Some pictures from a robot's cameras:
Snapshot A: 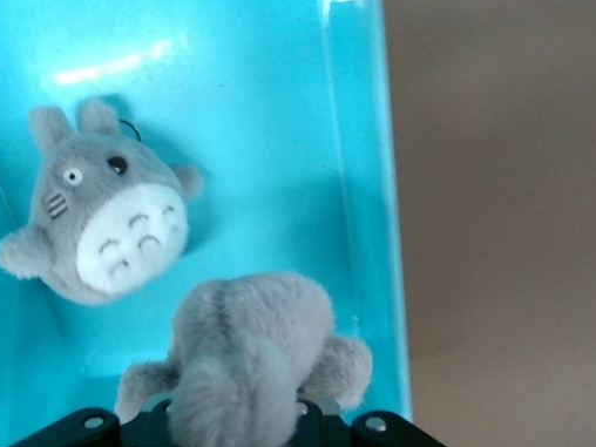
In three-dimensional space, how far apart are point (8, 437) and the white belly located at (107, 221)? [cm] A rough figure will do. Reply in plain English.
The distance separating point (8, 437) and the white belly located at (107, 221) is roughly 16 centimeters.
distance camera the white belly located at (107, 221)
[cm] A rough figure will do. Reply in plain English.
The white belly located at (107, 221) has a depth from the camera of 22 centimeters.
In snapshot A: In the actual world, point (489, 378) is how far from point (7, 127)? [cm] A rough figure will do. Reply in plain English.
A straight line from point (489, 378) to point (7, 127) would be 38 centimeters long.
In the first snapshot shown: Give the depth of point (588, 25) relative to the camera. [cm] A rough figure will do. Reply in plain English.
The distance from the camera to point (588, 25) is 26 centimeters.
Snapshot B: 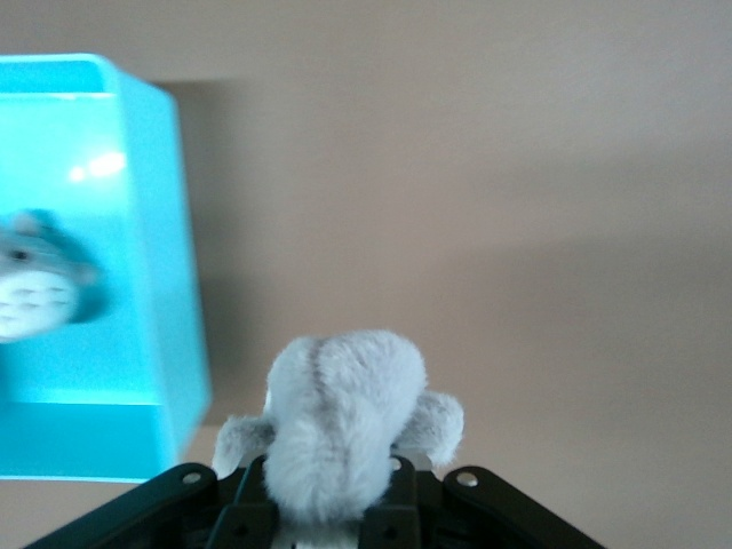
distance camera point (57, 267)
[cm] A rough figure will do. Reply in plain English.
The range from the camera to point (57, 267) is 38 centimeters.
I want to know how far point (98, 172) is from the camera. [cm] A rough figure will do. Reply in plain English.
Measured from the camera, point (98, 172) is 39 centimeters away.
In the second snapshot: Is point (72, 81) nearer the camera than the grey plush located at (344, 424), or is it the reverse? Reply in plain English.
Of point (72, 81) and the grey plush located at (344, 424), the one in front from the camera's view is the grey plush located at (344, 424).
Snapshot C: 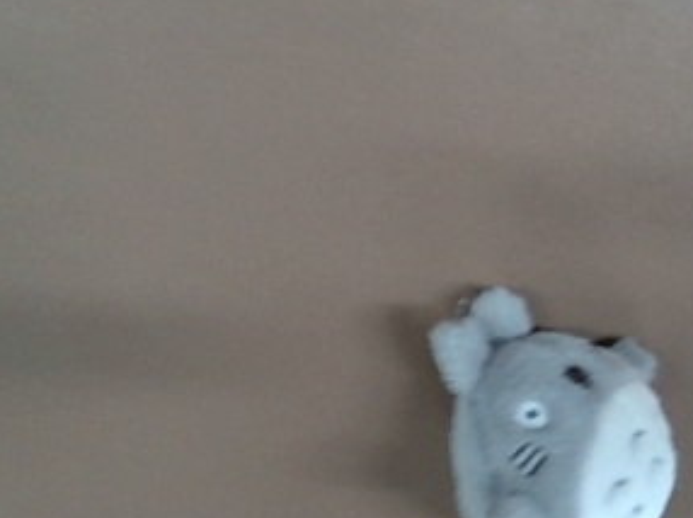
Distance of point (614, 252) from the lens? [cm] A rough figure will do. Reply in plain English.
From the viewpoint of this photo, point (614, 252) is 36 centimeters away.
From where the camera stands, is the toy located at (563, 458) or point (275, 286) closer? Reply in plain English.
Of the toy located at (563, 458) and point (275, 286), the shallower in depth is the toy located at (563, 458).
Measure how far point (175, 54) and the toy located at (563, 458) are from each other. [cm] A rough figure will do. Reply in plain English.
A straight line from point (175, 54) to the toy located at (563, 458) would be 19 centimeters long.
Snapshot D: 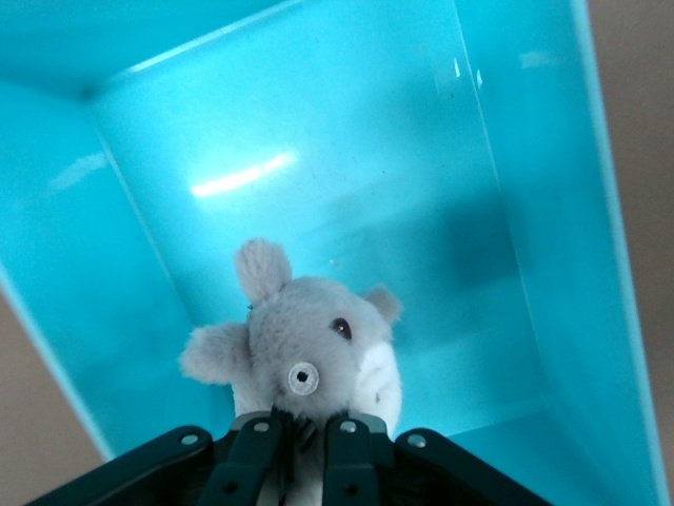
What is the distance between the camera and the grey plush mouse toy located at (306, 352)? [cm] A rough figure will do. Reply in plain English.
The grey plush mouse toy located at (306, 352) has a depth from the camera of 13 centimeters.
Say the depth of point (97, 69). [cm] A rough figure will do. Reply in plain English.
Point (97, 69) sits 22 centimeters from the camera.
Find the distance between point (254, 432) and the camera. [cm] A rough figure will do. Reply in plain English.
Point (254, 432) appears at a camera distance of 12 centimeters.
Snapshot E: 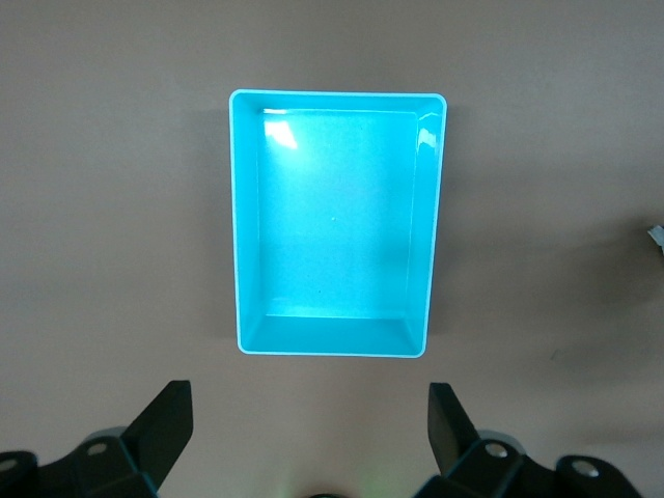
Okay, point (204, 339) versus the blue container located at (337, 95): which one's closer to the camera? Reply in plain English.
Of point (204, 339) and the blue container located at (337, 95), the shallower in depth is the blue container located at (337, 95).
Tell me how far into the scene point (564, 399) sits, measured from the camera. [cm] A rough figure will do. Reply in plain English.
The camera is separated from point (564, 399) by 65 centimeters.
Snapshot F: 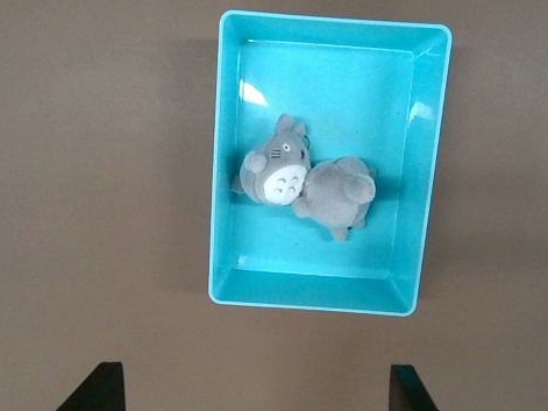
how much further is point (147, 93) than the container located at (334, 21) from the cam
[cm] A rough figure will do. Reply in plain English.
Along the optical axis, point (147, 93) lies beyond the container located at (334, 21) by 11 centimeters.
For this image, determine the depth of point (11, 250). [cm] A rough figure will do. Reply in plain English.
The range from the camera to point (11, 250) is 62 centimeters.
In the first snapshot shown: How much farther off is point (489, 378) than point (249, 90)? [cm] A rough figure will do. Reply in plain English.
From the viewpoint, point (489, 378) is farther than point (249, 90) by approximately 9 centimeters.
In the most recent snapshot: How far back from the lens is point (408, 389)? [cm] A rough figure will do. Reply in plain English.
The distance from the camera to point (408, 389) is 13 centimeters.
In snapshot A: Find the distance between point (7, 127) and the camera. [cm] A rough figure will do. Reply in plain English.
Looking through the camera, point (7, 127) is about 27 centimeters away.
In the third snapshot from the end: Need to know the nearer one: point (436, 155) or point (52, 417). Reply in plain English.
Between point (436, 155) and point (52, 417), the one that comes first in depth is point (436, 155).
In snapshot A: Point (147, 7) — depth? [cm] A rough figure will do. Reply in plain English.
The camera sees point (147, 7) at a depth of 25 centimeters.
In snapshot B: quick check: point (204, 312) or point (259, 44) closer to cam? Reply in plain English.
In the depth comparison of point (204, 312) and point (259, 44), the closer one is point (259, 44).
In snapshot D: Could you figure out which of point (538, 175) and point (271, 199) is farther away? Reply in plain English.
Out of point (538, 175) and point (271, 199), the one further from the camera is point (271, 199).
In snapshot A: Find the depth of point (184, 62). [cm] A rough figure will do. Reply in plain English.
The depth of point (184, 62) is 26 centimeters.
